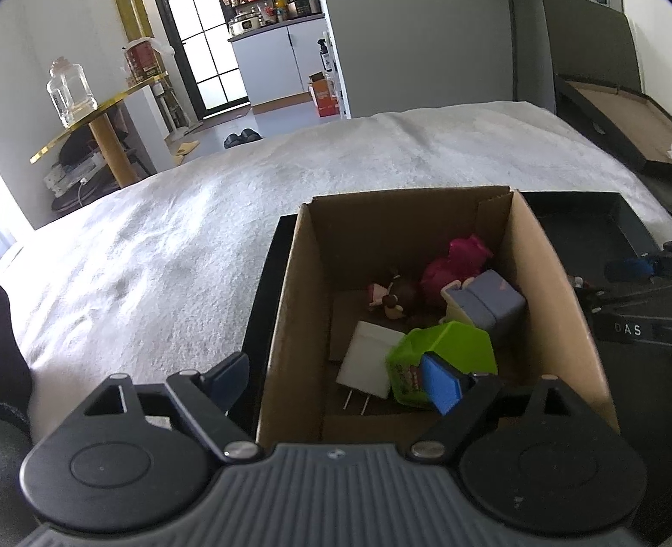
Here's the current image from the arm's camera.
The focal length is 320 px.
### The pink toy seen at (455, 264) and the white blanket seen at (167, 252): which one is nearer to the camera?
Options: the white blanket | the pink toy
the pink toy

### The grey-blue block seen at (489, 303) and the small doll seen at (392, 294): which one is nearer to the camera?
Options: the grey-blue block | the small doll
the grey-blue block

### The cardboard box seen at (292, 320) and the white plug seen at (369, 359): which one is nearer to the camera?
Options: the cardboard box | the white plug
the cardboard box

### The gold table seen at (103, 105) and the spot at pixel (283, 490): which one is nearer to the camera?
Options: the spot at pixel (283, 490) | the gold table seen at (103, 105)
the spot at pixel (283, 490)

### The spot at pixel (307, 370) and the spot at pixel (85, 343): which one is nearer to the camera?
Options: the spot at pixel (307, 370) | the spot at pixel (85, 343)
the spot at pixel (307, 370)

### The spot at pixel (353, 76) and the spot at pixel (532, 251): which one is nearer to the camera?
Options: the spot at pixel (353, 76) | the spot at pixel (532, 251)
the spot at pixel (532, 251)

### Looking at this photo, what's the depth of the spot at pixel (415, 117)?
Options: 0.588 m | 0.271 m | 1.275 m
0.588 m

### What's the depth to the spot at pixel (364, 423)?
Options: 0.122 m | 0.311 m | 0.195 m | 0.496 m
0.195 m

